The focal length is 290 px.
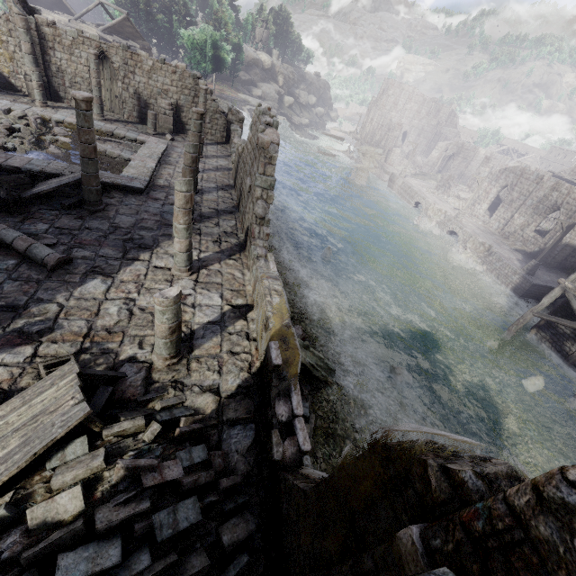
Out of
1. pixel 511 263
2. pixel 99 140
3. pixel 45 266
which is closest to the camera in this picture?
pixel 45 266

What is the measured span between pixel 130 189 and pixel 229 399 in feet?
37.3

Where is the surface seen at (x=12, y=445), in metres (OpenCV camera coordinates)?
(-4.47, 2.56, 4.66)

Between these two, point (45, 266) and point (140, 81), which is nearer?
point (45, 266)

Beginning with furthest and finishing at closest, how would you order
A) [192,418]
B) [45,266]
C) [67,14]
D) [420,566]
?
1. [67,14]
2. [45,266]
3. [192,418]
4. [420,566]

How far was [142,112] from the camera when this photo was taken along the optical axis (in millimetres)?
23141

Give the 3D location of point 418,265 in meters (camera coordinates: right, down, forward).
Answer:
(11.15, -1.88, 24.53)

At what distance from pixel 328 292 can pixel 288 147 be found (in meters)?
38.7

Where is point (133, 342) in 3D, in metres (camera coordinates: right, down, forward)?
(-4.01, 1.41, 7.48)

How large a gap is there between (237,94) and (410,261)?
68.6 m

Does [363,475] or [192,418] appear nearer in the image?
[363,475]

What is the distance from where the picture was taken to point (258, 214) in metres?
11.0

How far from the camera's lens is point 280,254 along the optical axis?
1853cm

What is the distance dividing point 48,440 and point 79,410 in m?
0.55

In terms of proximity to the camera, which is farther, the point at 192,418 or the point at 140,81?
the point at 140,81

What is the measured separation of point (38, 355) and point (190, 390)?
348cm

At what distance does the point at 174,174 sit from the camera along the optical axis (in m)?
17.0

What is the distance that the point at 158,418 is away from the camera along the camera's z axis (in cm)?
591

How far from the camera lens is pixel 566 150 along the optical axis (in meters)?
64.2

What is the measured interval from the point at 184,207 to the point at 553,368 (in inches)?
881

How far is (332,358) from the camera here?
41.2 feet

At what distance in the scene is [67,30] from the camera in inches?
769

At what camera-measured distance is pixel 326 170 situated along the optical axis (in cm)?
4288
